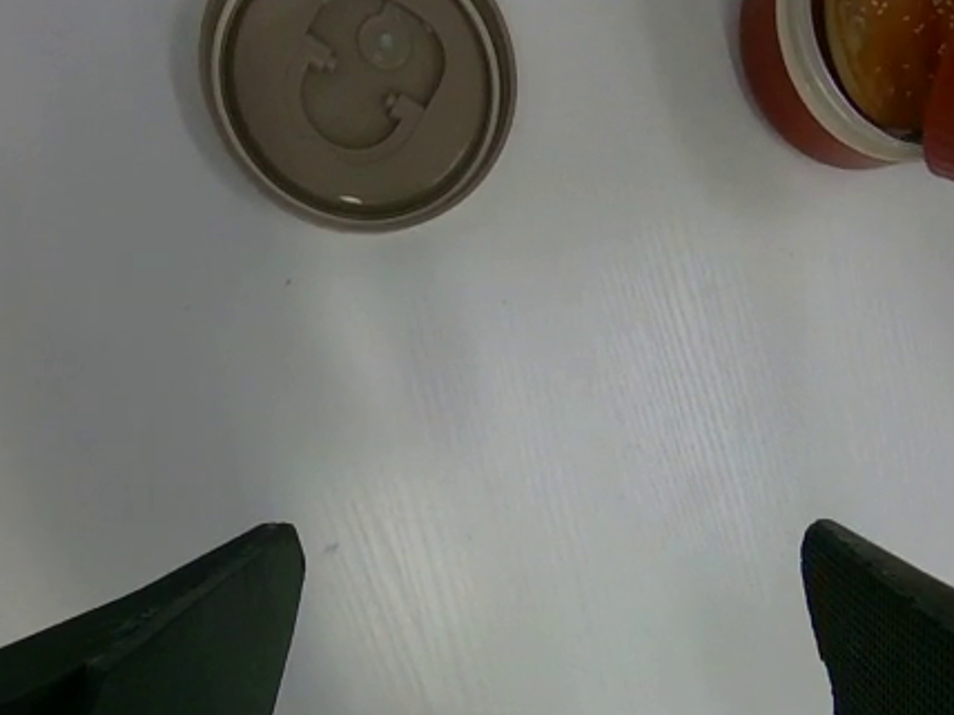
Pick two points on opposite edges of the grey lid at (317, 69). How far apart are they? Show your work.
Actual size ≈ 11.5 cm
Edges: (203, 69), (513, 69)
Size in the image = 513 - 203 = 310 px
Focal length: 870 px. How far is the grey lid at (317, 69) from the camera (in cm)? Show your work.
Depth = focal length * actual size / size in the image = 870 * 11.5 / 310 = 32.3 cm
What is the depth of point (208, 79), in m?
0.315
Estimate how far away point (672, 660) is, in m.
0.405
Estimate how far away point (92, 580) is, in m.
0.333
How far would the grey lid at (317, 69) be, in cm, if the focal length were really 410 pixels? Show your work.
Depth = focal length * actual size / size in the image = 410 * 11.5 / 310 = 15.2 cm
